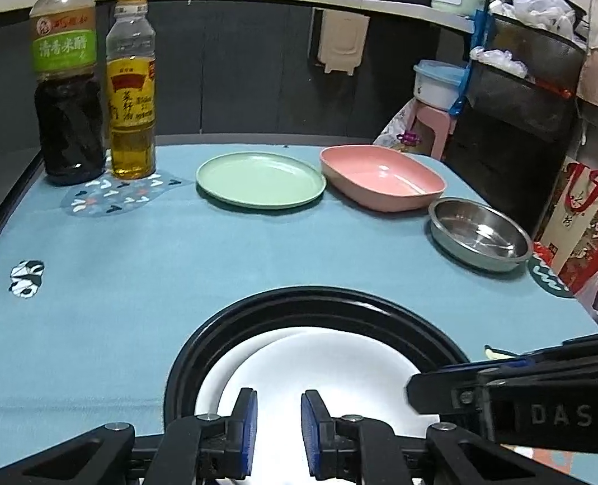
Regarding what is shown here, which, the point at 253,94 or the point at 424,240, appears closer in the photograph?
the point at 424,240

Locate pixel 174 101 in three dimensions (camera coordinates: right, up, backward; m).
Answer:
(-0.513, 0.613, -1.665)

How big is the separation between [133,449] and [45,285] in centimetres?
26.9

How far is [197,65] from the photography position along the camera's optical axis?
160.1 centimetres

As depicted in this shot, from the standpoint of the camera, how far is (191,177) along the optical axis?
1.563 feet

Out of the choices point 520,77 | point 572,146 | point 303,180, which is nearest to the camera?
point 303,180

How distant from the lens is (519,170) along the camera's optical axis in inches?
43.57

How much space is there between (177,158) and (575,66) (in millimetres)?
1050

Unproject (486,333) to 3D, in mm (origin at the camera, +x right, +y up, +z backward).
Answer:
(156, -70, -315)

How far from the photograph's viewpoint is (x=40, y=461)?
0.217 ft

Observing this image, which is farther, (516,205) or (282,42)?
(282,42)

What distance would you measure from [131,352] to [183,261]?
0.351 ft

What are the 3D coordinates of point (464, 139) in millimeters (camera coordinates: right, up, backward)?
(524, 341, -1245)

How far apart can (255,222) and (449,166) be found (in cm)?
111.2

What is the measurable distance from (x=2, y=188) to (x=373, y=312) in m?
0.643

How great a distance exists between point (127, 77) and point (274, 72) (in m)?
1.406

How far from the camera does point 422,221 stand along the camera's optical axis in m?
0.459

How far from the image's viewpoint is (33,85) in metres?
0.683

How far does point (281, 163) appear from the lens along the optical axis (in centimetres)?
52.1

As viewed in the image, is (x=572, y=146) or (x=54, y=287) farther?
(x=572, y=146)

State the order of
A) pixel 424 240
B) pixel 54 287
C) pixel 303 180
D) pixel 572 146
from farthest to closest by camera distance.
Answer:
pixel 572 146, pixel 303 180, pixel 424 240, pixel 54 287

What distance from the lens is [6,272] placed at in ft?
0.988

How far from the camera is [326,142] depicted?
193.2 cm
